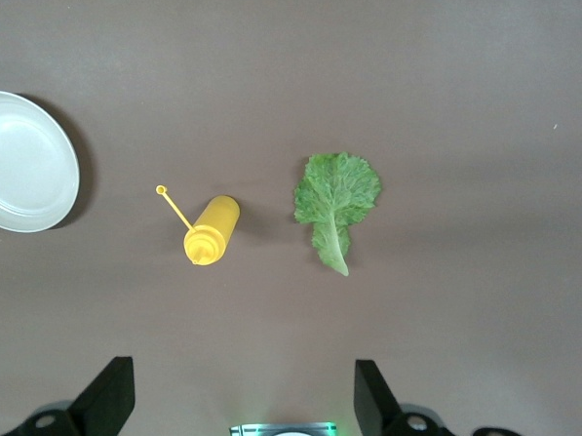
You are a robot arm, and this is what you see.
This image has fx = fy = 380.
Question: Gripper needs to face the green lettuce leaf @ (x=335, y=194). What's the shift across and up/down? (Unit: cm) Roughly is fine. Count right and up as positive.
Answer: (+10, +7)

Question: Quick one: fingertip distance to the yellow squeeze bottle @ (x=206, y=241)? (Unit: cm) Roughly is fine.
Answer: 26

Question: Compute the distance along the gripper's forward axis from the finger tips to the green lettuce leaf @ (x=335, y=194). (Unit: cm) Roughly is fine.
Answer: 36

